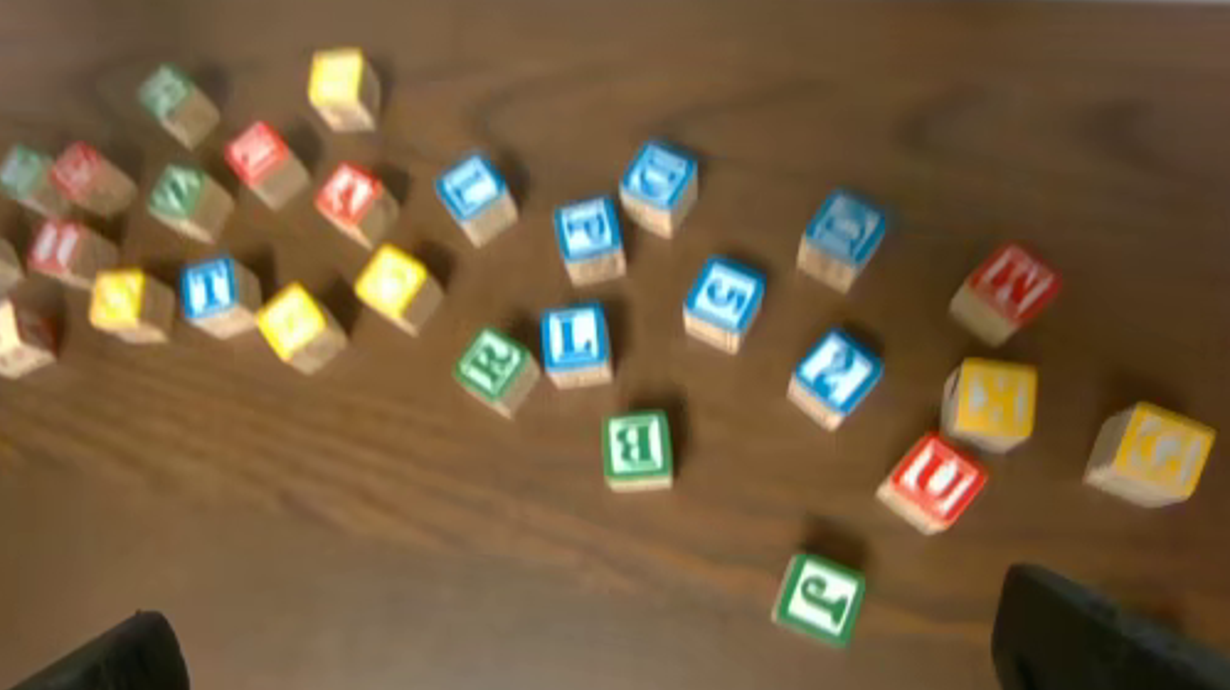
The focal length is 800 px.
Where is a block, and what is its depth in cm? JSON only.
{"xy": [1152, 442], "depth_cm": 33.0}
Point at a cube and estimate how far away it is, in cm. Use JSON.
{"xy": [928, 491], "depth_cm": 34.0}
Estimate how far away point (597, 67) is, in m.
0.468
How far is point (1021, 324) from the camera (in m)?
0.354
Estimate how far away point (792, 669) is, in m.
0.357
